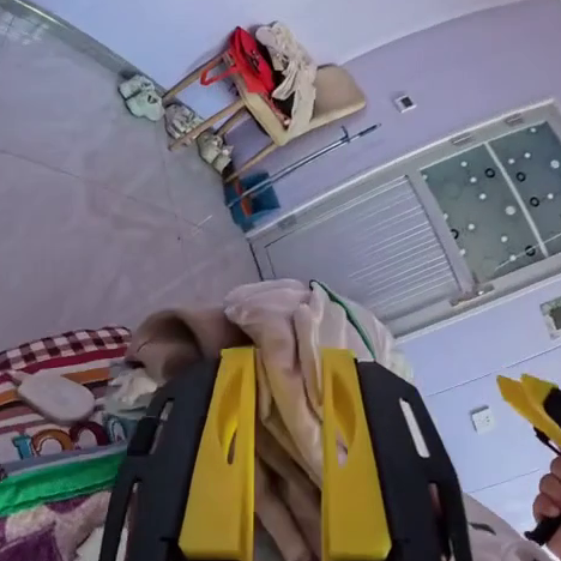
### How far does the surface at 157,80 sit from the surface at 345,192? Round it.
1.3 m

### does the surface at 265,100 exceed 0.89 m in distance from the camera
Yes

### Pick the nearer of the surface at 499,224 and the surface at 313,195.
The surface at 499,224

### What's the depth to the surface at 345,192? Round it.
1.9 m

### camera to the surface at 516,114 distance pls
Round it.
1.5 m

